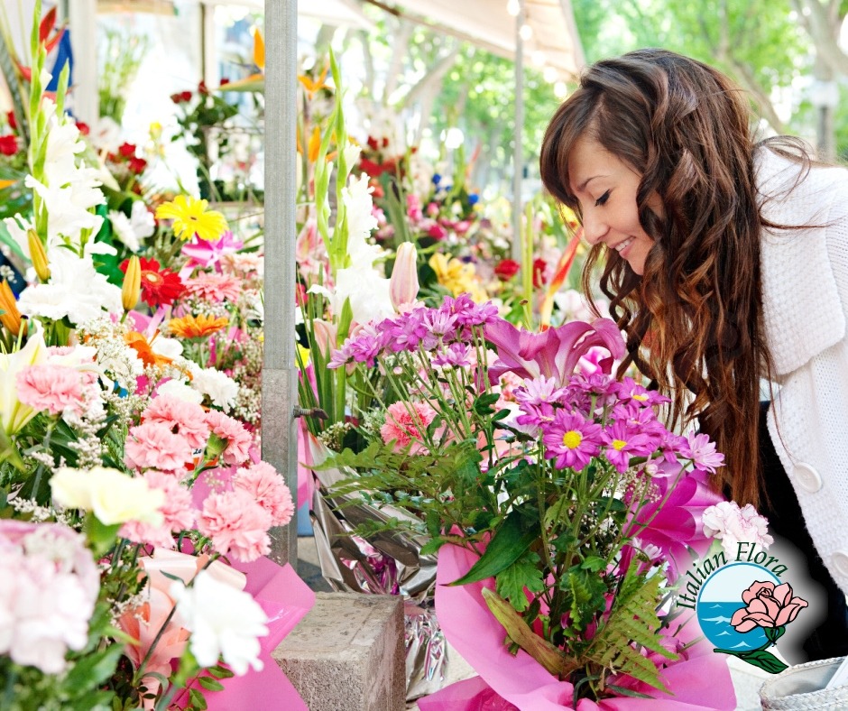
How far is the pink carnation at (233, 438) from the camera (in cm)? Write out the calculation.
Edge pixels: (213, 409), (238, 465)
Physical size: about 6.1 cm
Size in pixels = sqrt((238 - 213)^2 + (465 - 409)^2) = 61 px
Focal length: about 940 px
Depth = focal length * physical size / size in pixels = 940 * 6.1 / 61 = 94.0 cm
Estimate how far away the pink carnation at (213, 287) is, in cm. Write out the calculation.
Edge pixels: (184, 284), (242, 290)
Physical size: about 8.6 cm
Size in pixels = sqrt((242 - 184)^2 + (290 - 284)^2) = 58 px
Depth = focal length * physical size / size in pixels = 940 * 8.6 / 58 = 139.4 cm
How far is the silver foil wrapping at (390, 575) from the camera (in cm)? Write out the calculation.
Edge pixels: (315, 477), (447, 668)
Physical size: about 29.7 cm
Size in pixels = sqrt((447 - 315)^2 + (668 - 477)^2) = 232 px
Depth = focal length * physical size / size in pixels = 940 * 29.7 / 232 = 120.3 cm
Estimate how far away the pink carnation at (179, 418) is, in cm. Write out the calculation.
Edge pixels: (147, 405), (208, 437)
Physical size: about 6.0 cm
Size in pixels = sqrt((208 - 147)^2 + (437 - 405)^2) = 69 px
Depth = focal length * physical size / size in pixels = 940 * 6.0 / 69 = 81.7 cm
